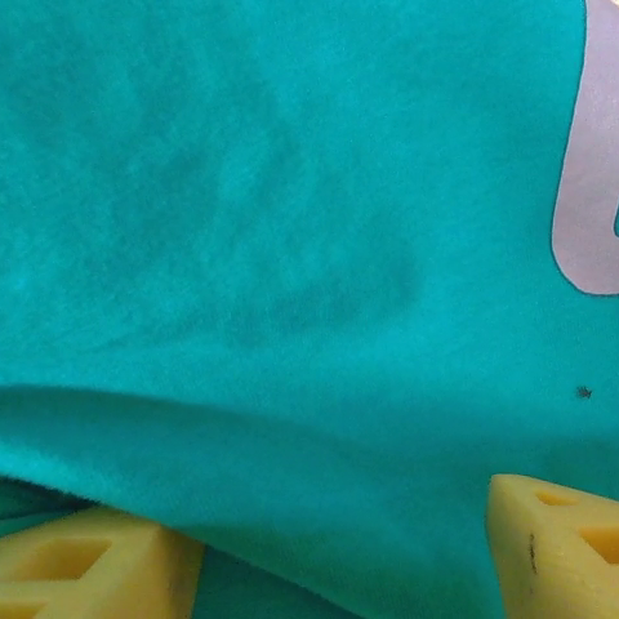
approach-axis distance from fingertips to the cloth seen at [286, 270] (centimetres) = 1.4
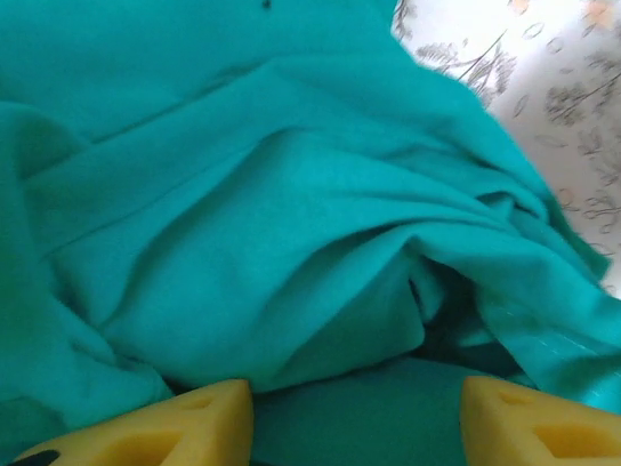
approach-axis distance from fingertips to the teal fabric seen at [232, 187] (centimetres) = 2.5
